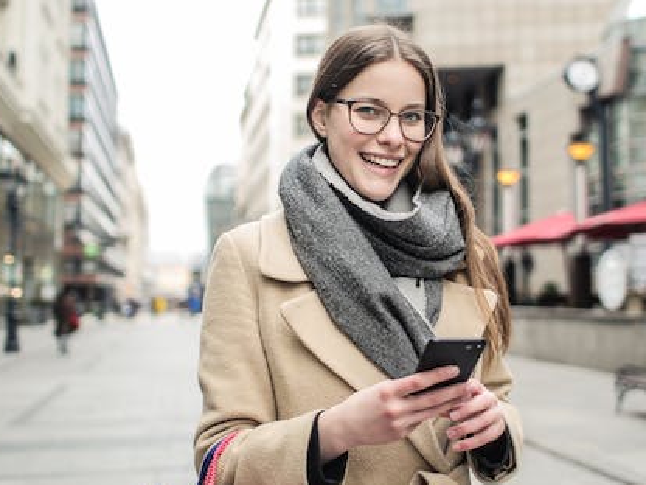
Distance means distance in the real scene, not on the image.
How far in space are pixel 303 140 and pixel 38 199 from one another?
31.3 metres

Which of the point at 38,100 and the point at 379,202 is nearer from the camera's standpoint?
the point at 379,202

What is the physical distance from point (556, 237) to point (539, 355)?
285 cm

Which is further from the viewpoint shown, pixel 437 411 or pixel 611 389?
pixel 611 389

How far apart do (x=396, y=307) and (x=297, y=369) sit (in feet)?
0.75

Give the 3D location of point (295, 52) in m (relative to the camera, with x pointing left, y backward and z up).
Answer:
(2.51, -72.83, 17.83)

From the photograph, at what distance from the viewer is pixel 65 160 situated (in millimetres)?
46529

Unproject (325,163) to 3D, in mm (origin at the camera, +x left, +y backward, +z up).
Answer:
(-6, -1665, 169)

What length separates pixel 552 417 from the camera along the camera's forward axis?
9.76 metres

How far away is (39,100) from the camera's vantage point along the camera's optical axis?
124 ft

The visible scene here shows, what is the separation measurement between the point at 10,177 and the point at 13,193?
1.93 feet

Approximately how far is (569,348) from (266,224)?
634 inches

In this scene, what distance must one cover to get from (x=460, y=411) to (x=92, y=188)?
79197 mm

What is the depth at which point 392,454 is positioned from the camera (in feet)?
4.86

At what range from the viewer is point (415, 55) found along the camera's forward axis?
1.61 metres

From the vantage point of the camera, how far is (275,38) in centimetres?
7446

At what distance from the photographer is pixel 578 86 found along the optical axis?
2099cm

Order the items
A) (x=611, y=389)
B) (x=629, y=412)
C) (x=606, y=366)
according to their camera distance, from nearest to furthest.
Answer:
1. (x=629, y=412)
2. (x=611, y=389)
3. (x=606, y=366)

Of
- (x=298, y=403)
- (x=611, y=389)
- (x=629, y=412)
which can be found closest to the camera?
(x=298, y=403)

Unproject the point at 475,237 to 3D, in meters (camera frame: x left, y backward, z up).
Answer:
(-0.35, -1.77, 0.01)

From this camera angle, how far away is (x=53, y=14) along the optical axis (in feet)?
137

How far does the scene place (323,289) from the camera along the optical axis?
1.52 meters

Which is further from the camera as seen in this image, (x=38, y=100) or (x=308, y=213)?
(x=38, y=100)
